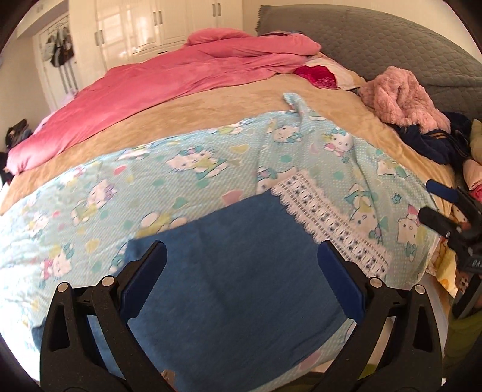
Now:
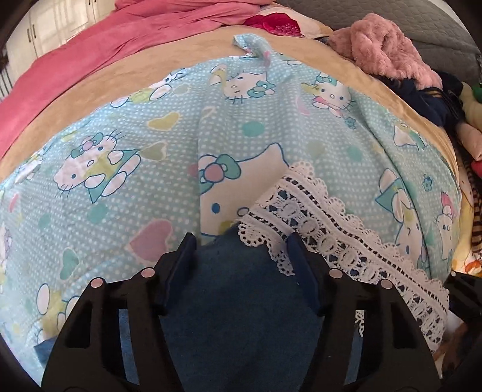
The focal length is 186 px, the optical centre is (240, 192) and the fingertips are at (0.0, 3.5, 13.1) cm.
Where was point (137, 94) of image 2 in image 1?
[222, 129]
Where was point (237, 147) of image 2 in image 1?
[277, 166]
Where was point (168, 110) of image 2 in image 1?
[242, 142]
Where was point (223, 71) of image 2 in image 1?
[274, 124]
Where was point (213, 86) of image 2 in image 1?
[267, 134]
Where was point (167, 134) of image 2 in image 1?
[242, 155]
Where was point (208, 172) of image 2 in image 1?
[262, 174]
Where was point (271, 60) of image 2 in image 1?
[303, 118]
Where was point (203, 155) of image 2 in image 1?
[260, 166]
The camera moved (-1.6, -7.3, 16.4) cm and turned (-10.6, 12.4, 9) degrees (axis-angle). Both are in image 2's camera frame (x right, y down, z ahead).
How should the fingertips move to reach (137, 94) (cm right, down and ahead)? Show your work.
In image 1: (222, 129)
Lens distortion: too large to triangulate
Estimated depth ≈ 20.4 cm
Right of the camera ≈ -14.4 cm
Down from the camera ≈ -13.7 cm
Offset = (right, down, depth) - fingertips = (-14.4, -13.7, 20.4) - (0.0, 3.5, 13.1) = (-14.4, -17.2, 7.3) cm
Is that point where the fingertips would close? no
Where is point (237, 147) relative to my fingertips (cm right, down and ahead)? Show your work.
In image 1: (277, 166)
Lens distortion: small
Without the rotation = (277, 166) rotated by (10.6, -12.4, -9) degrees = (230, 128)
Disparity in y = 128 - 147 = -19 px
Pixels from centre = 128 - 192 = -64 px
Depth = (focal length × move down - pixels from centre × move ahead) / disparity = (186 × (-7.3) - (-64) × 16.4) / (-19) = (-1357.8 - (-1049.6)) / (-19) = -308.2 / (-19) = 16.2 cm
Right of the camera = (x - centre x) × depth / focal length = (237 - 240) × 16.2 / 186 = -0.3 cm
Down from the camera = (y - centre y) × depth / focal length = (147 - 192) × 16.2 / 186 = -3.9 cm
Offset = (right, down, depth) - fingertips = (-0.3, -3.9, 16.2) - (0.0, 3.5, 13.1) = (-0.3, -7.4, 3.1) cm
Is that point where the fingertips would close? no
